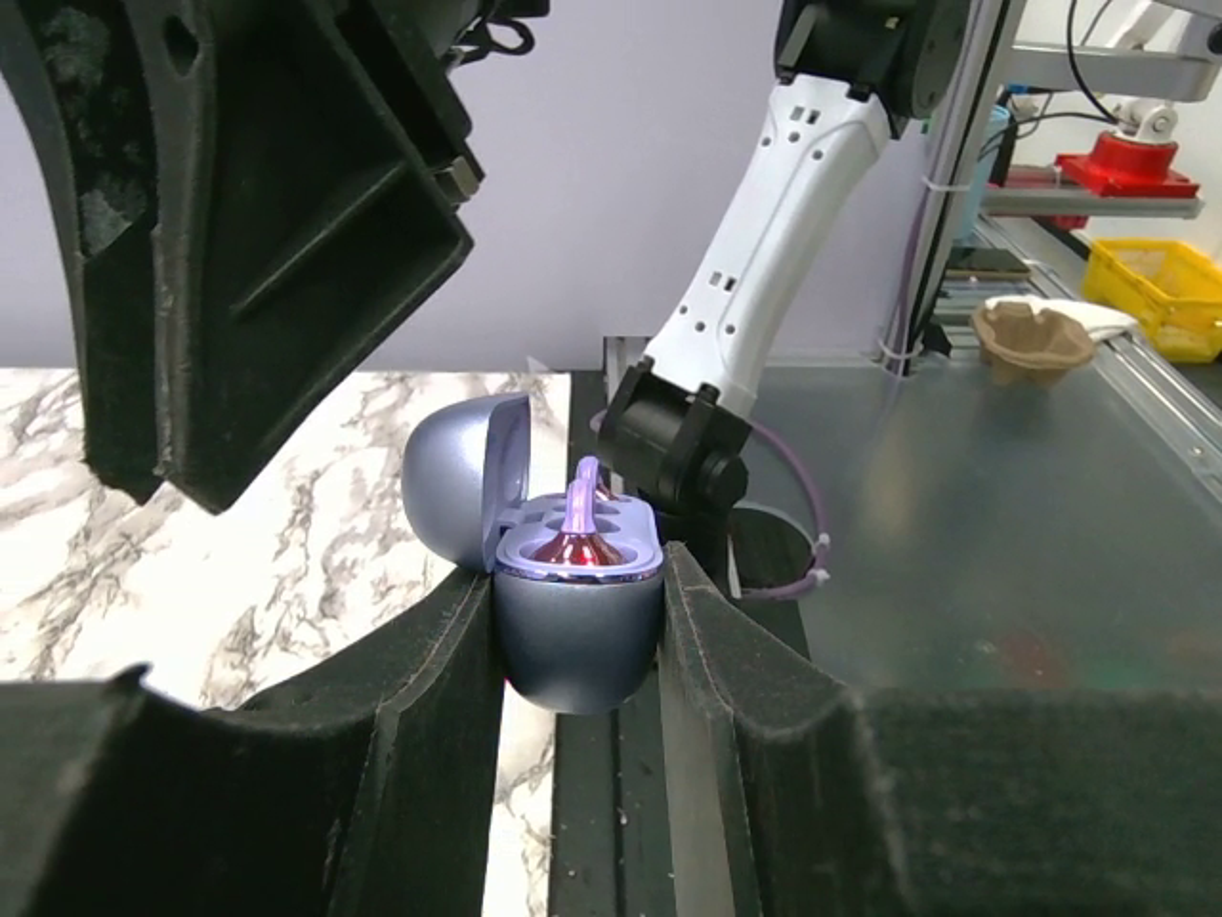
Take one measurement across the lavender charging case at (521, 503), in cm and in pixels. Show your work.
Actual size ≈ 5.3 cm
Edges: (458, 404), (639, 685)
Size in pixels = √((639 − 458)² + (685 − 404)²) = 334 px
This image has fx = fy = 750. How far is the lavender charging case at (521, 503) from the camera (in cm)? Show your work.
Distance from the camera = focal length × actual size / size in pixels = 750 × 5.3 / 334 = 11.9 cm
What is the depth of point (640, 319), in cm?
75.4
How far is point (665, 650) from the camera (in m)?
0.120
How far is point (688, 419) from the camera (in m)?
0.430
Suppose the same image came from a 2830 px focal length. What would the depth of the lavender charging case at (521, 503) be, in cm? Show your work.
Distance from the camera = focal length × actual size / size in pixels = 2830 × 5.3 / 334 = 44.9 cm
